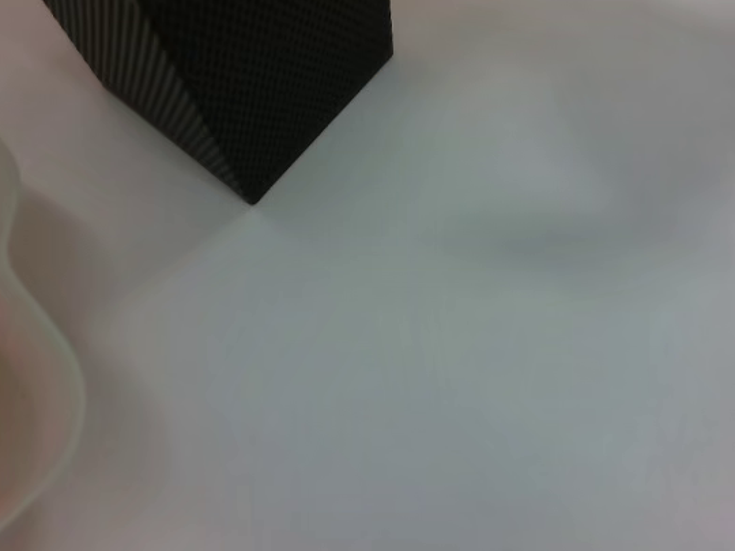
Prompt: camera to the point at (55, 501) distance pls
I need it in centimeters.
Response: around 24.2 centimeters

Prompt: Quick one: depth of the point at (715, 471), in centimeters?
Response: around 23.2 centimeters

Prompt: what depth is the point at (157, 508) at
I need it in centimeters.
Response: around 24.0 centimeters

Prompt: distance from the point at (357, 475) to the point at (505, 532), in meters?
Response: around 0.044 meters

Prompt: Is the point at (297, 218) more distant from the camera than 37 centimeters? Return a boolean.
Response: false

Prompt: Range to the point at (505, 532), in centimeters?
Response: around 23.1 centimeters

